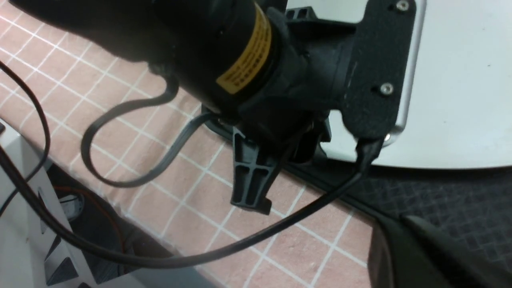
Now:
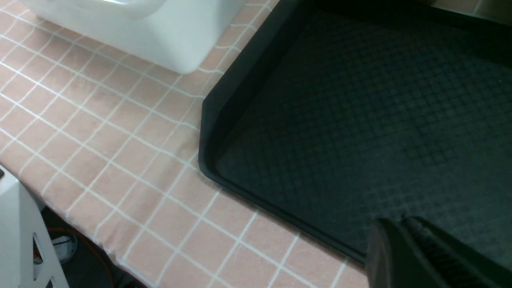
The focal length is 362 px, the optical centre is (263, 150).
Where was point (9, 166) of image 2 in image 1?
[10, 120]
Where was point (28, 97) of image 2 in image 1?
[25, 49]
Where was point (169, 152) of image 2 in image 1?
[171, 104]
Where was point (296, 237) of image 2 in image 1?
[301, 190]
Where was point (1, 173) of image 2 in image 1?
[2, 127]
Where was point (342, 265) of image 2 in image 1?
[348, 217]
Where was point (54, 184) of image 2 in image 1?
[56, 137]
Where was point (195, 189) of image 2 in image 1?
[198, 142]
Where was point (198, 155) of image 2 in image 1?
[201, 107]
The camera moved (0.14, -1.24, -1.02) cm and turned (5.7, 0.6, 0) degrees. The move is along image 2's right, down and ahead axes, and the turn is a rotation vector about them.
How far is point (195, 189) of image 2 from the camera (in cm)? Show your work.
Match in image 1: (198, 142)
Lens distortion: small
Without the rotation = (198, 142) rotated by (-5.7, -0.6, 0) degrees = (194, 178)
Shift in y = 178 - 189 = -11 px
Pixels from centre = 178 - 150 = 28 px
Depth = (focal length * move down - pixels from centre * move ahead) / shift = (362 * (-1.24) - 28 * (-1.02)) / (-11) = (-448.88 - (-28.56)) / (-11) = -420.32 / (-11) = 38.2 cm
